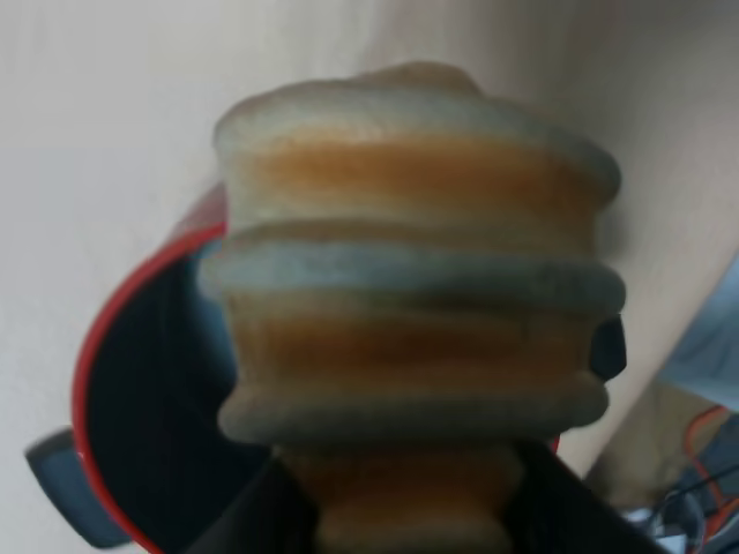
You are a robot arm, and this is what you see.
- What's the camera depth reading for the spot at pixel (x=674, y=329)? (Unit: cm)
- 28.2 centimetres
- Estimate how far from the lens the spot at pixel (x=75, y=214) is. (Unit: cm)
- 25.1 centimetres
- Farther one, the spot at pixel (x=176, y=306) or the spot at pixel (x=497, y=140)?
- the spot at pixel (x=176, y=306)
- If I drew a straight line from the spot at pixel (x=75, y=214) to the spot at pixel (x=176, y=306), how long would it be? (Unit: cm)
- 4.8 centimetres
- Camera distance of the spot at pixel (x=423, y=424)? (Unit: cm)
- 8.3 centimetres
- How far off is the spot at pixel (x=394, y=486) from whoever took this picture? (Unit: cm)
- 8.5 centimetres
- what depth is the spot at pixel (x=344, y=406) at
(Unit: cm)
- 8.3 centimetres
